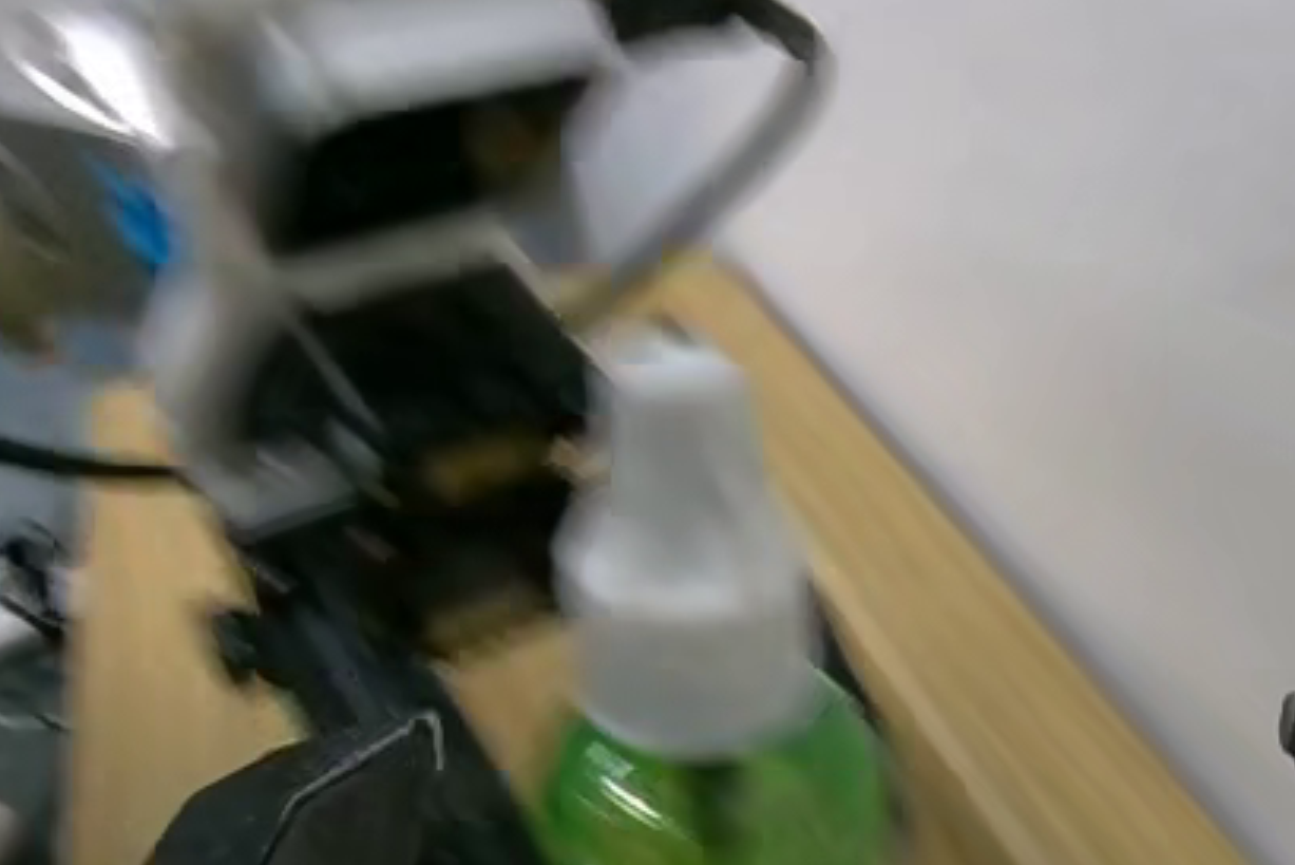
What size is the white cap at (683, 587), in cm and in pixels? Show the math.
True size ≈ 4.8 cm
Opposite edges: (636, 338), (716, 755)
Size in the image = √((716 - 636)² + (755 - 338)²) = 425 px
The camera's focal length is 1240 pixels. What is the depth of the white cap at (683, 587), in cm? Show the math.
Depth = focal length × true size / size in the image = 1240 × 4.8 / 425 = 14.0 cm
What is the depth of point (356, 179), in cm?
14.1
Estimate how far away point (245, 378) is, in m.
0.174
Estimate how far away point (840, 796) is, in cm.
15.0
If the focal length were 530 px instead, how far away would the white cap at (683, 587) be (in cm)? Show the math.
Depth = focal length × true size / size in the image = 530 × 4.8 / 425 = 6.0 cm
